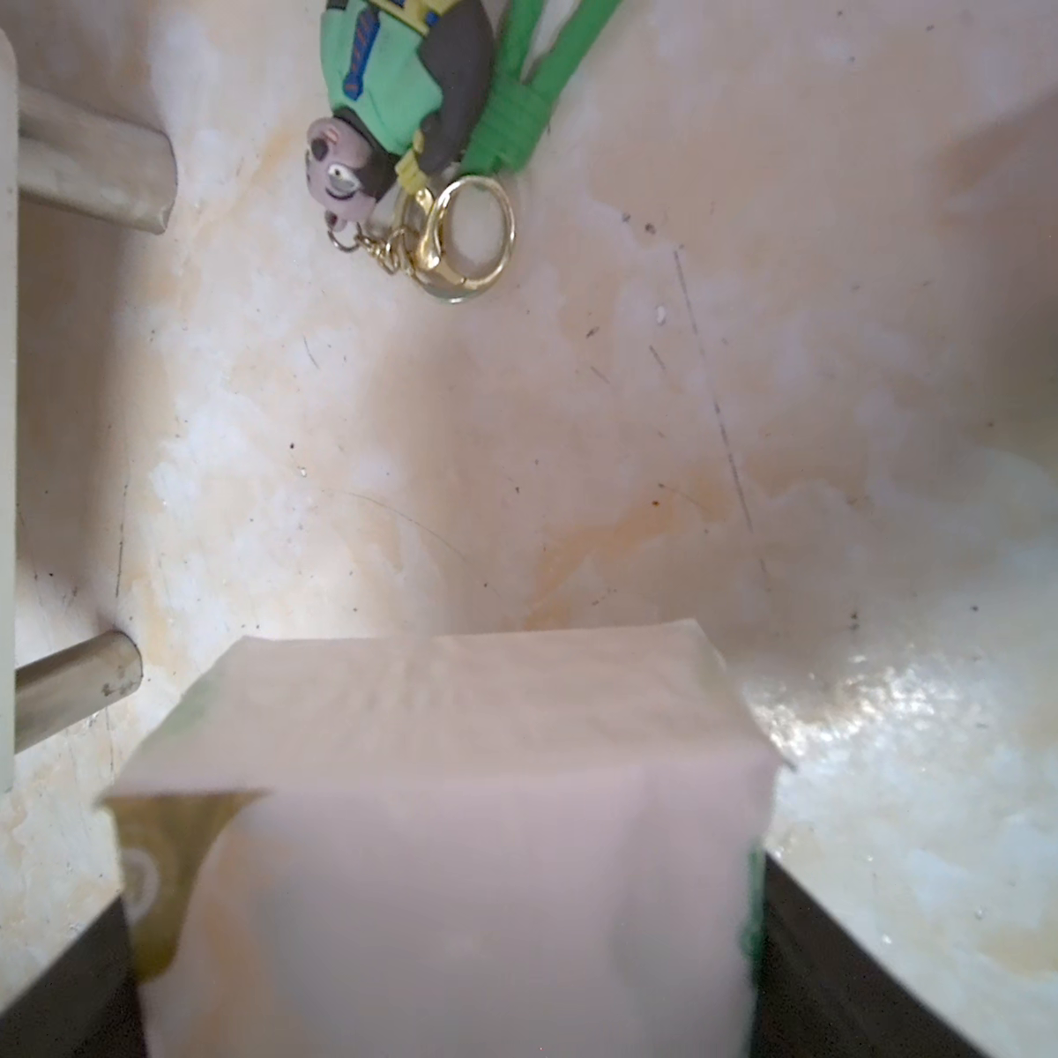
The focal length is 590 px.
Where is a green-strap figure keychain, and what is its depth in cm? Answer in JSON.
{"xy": [435, 104], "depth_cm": 12.5}
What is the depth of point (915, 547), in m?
0.118
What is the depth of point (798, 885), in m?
0.074
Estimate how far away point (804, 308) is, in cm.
11.8
